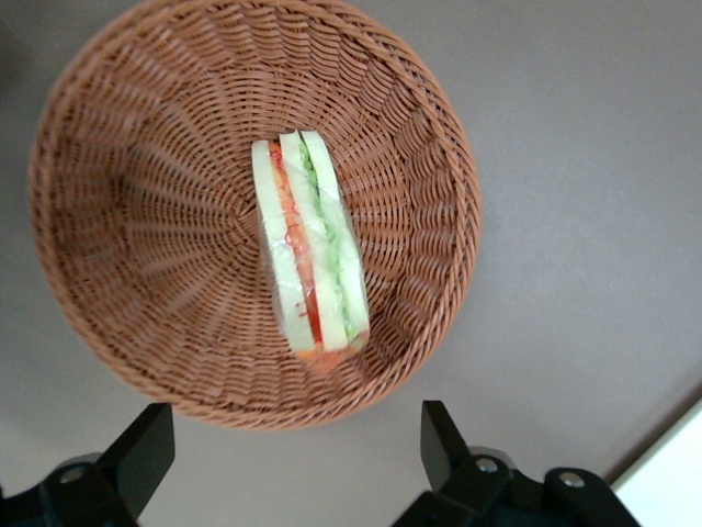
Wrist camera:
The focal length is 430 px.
A grasp on the sandwich @ 310,244 requires a jaw opening of about 2 inches.
At full length, the sandwich @ 310,244 measures close to 6 inches.
Of the round reddish-brown wicker basket @ 145,219 and the sandwich @ 310,244, the one with the larger depth is the round reddish-brown wicker basket.
The real-world distance between the sandwich @ 310,244 and the round reddish-brown wicker basket @ 145,219 is approximately 6 inches.
